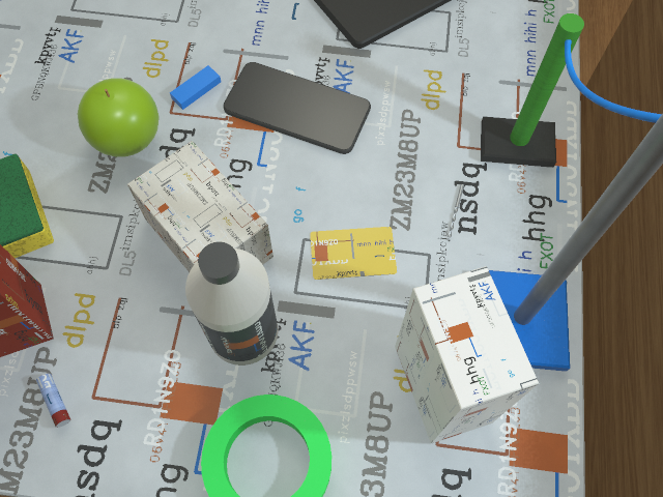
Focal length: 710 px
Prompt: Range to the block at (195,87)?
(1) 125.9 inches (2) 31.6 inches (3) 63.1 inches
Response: 2

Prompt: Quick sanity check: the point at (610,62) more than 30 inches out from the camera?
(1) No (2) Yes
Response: 2

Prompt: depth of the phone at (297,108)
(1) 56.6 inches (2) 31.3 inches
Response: 2

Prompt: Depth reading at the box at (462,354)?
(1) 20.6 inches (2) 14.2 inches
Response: 1

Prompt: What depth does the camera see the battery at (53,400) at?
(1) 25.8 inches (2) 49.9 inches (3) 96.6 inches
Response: 1

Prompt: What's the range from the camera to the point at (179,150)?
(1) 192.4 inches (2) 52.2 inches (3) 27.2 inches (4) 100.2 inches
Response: 3

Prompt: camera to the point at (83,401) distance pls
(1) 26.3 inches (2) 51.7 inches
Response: 1

